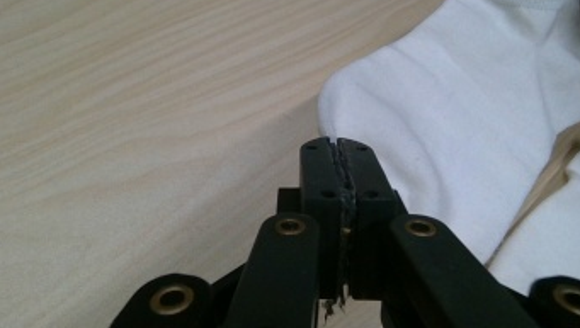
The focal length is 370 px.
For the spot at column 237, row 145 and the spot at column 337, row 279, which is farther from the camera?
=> That's the spot at column 237, row 145.
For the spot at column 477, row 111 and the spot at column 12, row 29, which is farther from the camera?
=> That's the spot at column 12, row 29.
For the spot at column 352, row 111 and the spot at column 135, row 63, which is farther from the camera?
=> That's the spot at column 135, row 63.
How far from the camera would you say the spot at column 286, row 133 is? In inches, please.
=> About 6.8 in from the camera.
